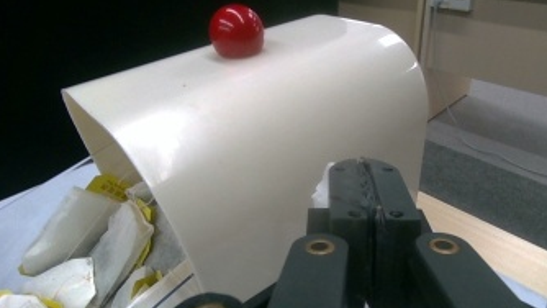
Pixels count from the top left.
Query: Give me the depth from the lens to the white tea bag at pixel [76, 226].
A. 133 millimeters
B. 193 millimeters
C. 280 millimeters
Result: B. 193 millimeters
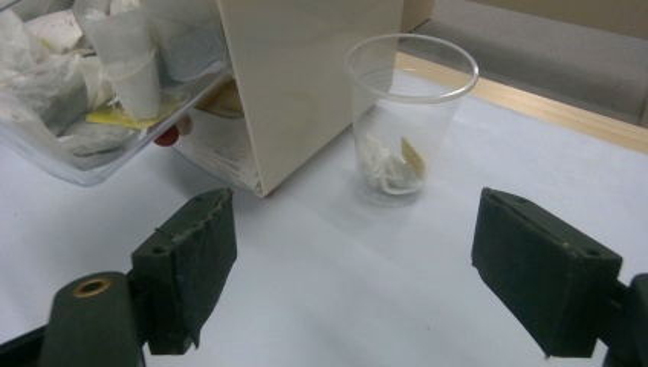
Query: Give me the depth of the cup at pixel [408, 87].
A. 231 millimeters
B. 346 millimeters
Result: A. 231 millimeters
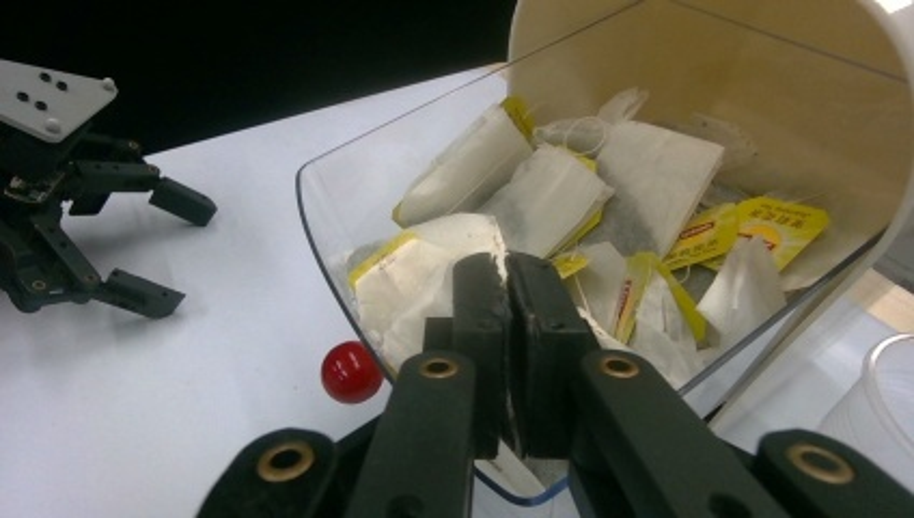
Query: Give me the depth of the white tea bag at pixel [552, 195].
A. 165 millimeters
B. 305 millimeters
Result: A. 165 millimeters
